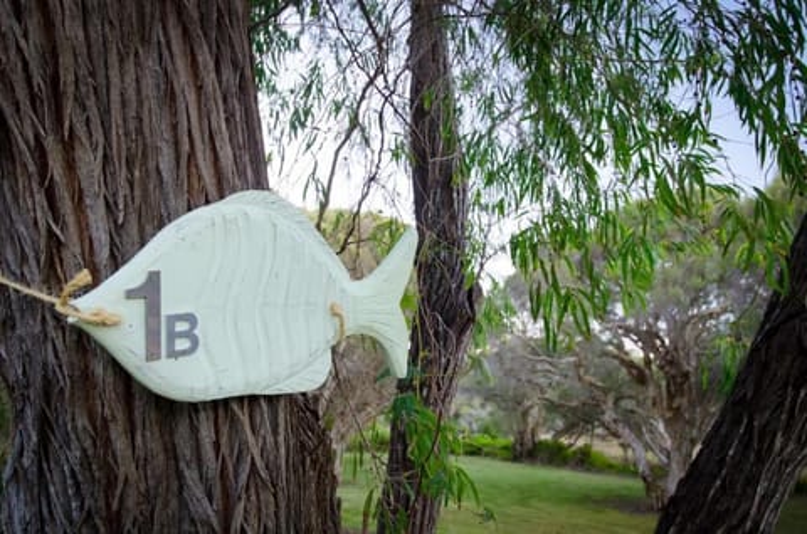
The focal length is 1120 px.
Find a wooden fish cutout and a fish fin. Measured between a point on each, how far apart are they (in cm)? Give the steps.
Wooden fish cutout: pixel (244, 303), depth ≈ 135.9 cm
Fish fin: pixel (385, 303), depth ≈ 151.7 cm
Gap in the image plane ≈ 17.0 cm
Depth gap = 151.7 - 135.9 = 15.8 cm
Straight-line distance = √(gap in the image plane² + depth gap²) = √(17.0² + 15.8²) = 23.2 cm
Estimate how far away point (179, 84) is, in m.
1.398
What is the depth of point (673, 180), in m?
1.632
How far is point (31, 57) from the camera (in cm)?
134.0
